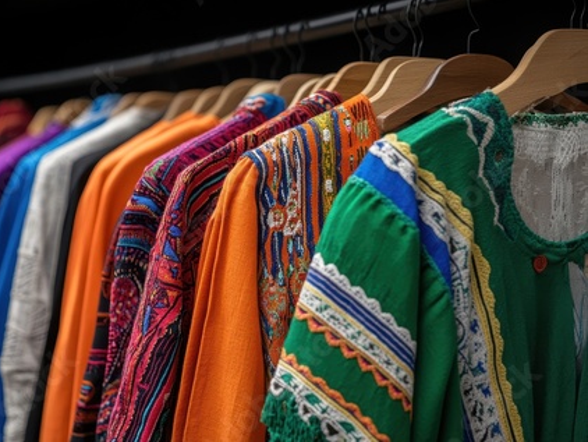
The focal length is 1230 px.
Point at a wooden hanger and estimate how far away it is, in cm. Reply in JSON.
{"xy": [449, 87], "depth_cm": 145.6}
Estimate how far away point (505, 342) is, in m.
1.36
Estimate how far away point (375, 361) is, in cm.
128.1
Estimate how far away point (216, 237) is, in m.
1.42
